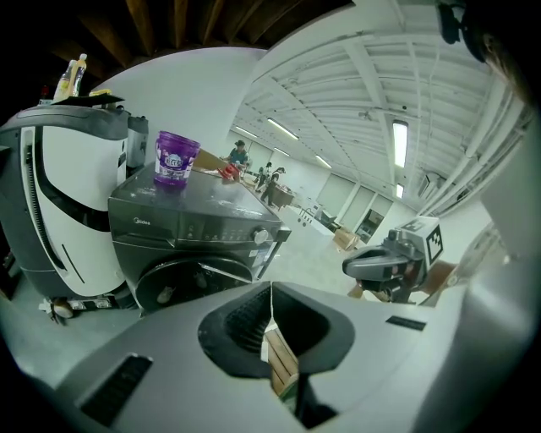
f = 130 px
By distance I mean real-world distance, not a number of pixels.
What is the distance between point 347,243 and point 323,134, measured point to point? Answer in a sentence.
My estimate is 11.5 feet.
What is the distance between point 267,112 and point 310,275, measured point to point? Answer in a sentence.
My estimate is 15.6 feet.
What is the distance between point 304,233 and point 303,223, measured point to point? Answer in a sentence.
My estimate is 0.8 feet.
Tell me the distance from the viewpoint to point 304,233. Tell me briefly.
Estimated at 9.7 feet.
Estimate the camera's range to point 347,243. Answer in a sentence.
The depth is 12.5 feet.
